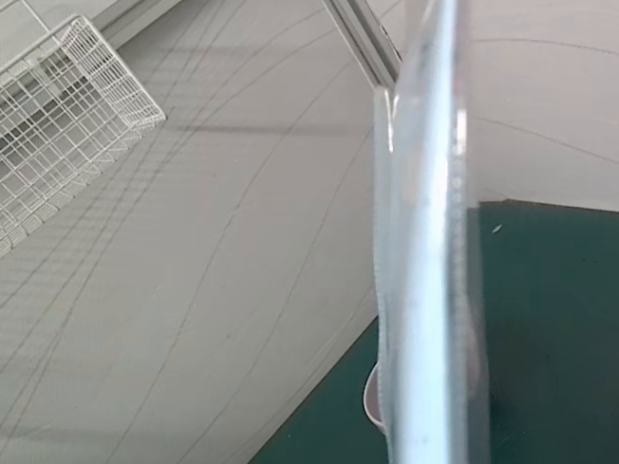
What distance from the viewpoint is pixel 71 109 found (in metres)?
0.656

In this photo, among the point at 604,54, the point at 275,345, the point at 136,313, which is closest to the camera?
the point at 604,54

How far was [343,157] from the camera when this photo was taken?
774 mm

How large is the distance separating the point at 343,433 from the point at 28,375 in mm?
303

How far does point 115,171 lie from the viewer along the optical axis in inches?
26.90

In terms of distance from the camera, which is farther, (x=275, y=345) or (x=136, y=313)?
(x=275, y=345)

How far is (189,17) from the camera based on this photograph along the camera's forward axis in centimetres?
70.7

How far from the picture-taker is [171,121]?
702 mm

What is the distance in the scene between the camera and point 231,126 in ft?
2.377

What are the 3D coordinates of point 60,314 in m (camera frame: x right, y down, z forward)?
(-0.231, 0.078, 0.667)

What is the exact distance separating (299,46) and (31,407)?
0.441 metres

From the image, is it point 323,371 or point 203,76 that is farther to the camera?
point 323,371

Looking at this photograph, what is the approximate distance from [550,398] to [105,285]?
0.443m

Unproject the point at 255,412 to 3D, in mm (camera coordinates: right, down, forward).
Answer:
(-56, 195, 740)

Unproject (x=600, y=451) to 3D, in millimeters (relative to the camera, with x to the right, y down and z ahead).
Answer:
(217, 152, 433)

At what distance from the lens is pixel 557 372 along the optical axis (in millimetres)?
521

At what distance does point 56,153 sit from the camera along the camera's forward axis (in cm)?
65.2

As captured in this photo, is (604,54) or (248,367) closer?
(604,54)

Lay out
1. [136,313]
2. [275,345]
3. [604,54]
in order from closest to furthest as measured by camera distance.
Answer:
[604,54] → [136,313] → [275,345]

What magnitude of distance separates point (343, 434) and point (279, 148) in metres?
0.302

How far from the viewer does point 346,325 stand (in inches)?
30.78

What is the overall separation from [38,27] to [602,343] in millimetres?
575

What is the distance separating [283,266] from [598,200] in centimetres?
35.8
